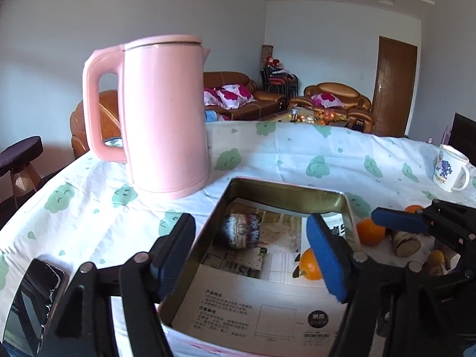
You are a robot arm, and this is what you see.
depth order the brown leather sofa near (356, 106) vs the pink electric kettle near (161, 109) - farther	The brown leather sofa
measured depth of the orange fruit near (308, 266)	165 mm
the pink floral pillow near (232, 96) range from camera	2703 mm
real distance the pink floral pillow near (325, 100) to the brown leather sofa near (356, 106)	658 mm
